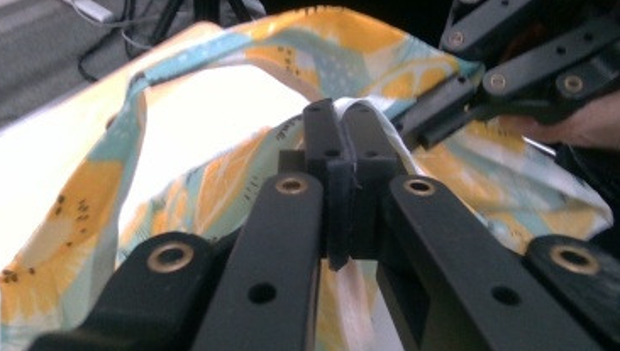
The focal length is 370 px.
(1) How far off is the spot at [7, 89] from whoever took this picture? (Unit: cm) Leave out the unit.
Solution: 119.9
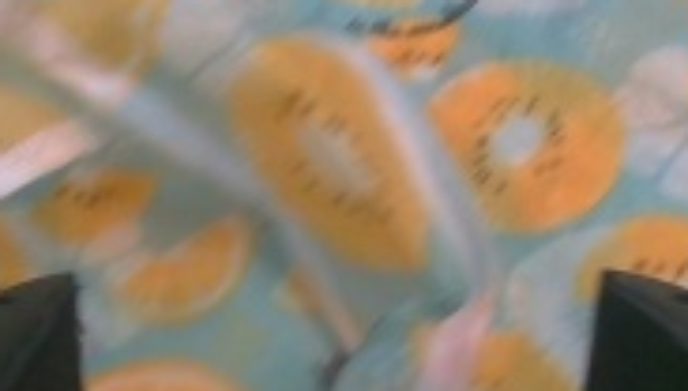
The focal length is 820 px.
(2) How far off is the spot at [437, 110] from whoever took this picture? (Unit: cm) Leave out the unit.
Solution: 20.4
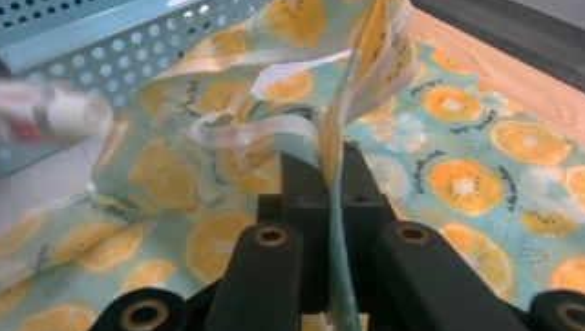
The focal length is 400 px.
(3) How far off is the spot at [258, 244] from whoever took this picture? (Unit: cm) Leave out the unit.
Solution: 7.1
